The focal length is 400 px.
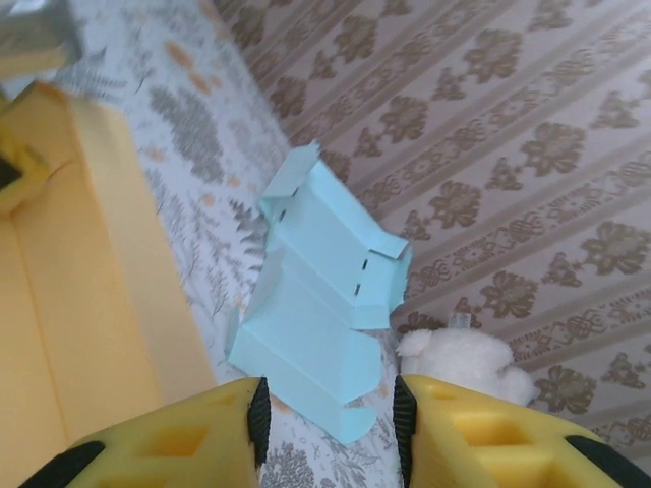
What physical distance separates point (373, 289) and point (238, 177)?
0.747ft

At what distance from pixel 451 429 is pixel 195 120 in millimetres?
442

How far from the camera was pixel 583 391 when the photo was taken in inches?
19.96

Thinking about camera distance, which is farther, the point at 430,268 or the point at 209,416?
the point at 430,268

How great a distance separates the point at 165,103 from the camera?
411 mm

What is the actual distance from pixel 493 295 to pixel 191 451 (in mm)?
533

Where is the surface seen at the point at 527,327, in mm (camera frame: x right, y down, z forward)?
(266, 112, 527)

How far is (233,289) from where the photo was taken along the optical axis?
0.36 meters

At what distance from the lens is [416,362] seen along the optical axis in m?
0.48

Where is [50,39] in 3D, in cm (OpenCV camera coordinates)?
(-9.1, -6.7, 12.9)

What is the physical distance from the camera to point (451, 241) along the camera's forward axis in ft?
1.82

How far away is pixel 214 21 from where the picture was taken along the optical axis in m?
0.60

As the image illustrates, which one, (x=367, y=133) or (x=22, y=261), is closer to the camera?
(x=22, y=261)

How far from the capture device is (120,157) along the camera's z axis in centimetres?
18.2

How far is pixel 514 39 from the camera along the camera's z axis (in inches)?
19.31

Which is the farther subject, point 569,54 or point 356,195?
point 356,195

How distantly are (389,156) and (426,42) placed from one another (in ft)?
0.52

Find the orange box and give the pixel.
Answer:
(71, 285)
